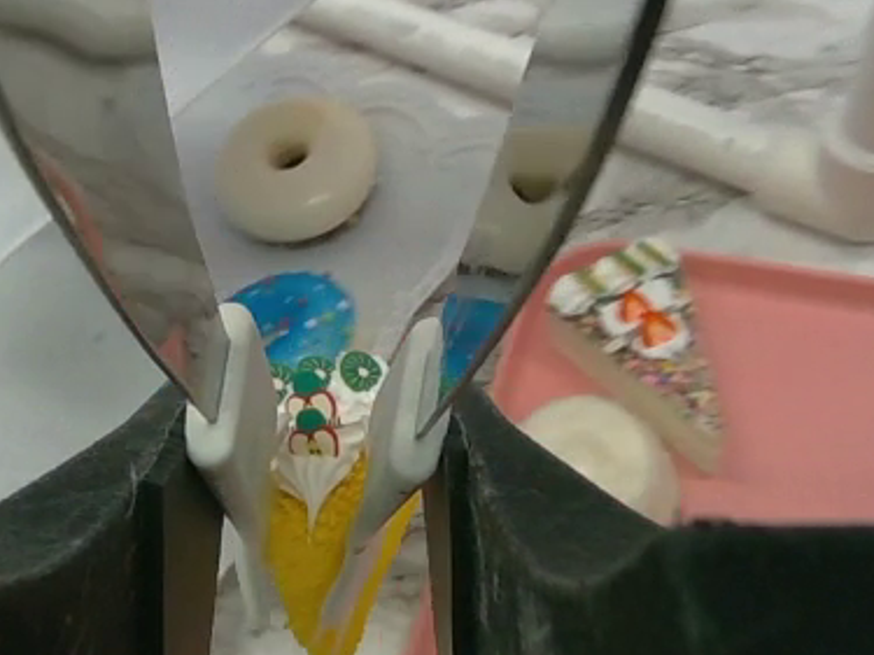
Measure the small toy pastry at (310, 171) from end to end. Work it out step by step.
Actual size: about 6.6 cm
Edge pixels: (217, 171), (376, 171)
Size in the image = 376 - 217 = 159 px
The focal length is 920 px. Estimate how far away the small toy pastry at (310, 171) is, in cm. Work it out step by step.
Distance = focal length * actual size / size in the image = 920 * 6.6 / 159 = 38.2 cm
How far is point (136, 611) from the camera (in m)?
0.09
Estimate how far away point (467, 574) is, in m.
0.09
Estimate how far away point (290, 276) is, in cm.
33.8
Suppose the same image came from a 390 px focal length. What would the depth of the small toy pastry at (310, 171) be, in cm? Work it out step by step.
Distance = focal length * actual size / size in the image = 390 * 6.6 / 159 = 16.2 cm
